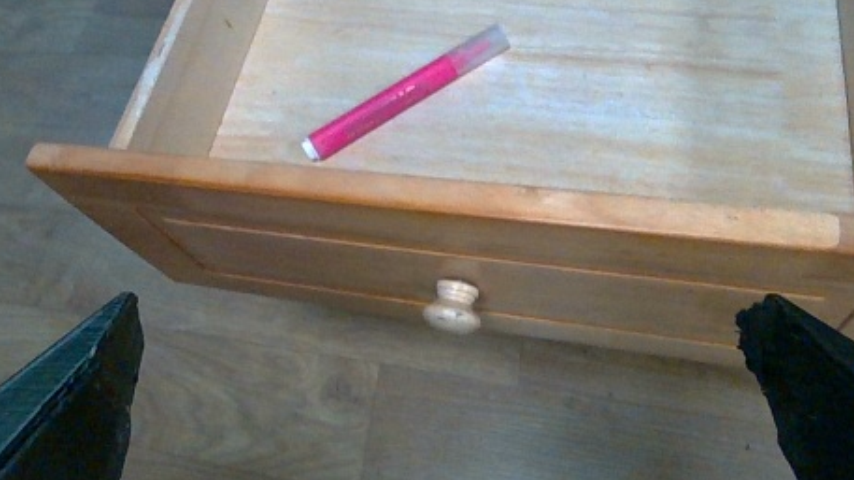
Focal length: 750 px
Question: Looking at this photo, what's the depth of the pink marker, in cm?
Answer: 40.7 cm

Question: Would moving the gripper 26 cm in its pointing direction leave it still before the round knob?
Answer: no

Question: Are the gripper and the drawer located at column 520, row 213 aligned to within 3.6 cm?
Answer: no

Question: can u tell if the round knob is left or right of gripper
Answer: right

Question: Along the tool's pointing axis, how far past the tip is the drawer, in cm?
Answer: 13.4 cm

